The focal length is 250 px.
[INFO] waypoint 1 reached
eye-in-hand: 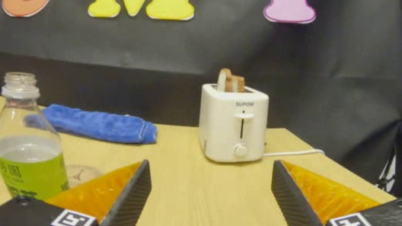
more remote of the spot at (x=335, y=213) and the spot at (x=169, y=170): spot at (x=169, y=170)
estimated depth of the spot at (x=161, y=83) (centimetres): 70.8
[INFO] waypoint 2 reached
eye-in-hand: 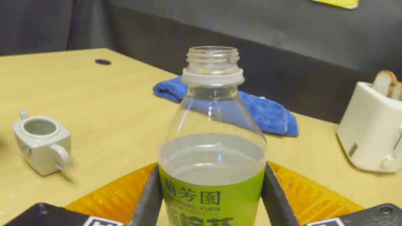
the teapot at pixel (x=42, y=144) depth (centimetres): 23.5
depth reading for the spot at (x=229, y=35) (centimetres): 67.3
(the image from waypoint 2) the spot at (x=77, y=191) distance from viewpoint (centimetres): 25.7
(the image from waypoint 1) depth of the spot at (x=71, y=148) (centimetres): 48.8
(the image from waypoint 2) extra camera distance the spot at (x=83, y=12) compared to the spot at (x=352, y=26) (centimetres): 43.7
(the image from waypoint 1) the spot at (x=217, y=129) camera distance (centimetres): 48.6
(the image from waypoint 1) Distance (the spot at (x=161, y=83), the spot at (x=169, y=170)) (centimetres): 34.2
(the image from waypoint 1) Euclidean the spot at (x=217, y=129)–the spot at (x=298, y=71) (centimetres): 35.5
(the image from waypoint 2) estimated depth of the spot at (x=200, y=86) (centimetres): 11.9
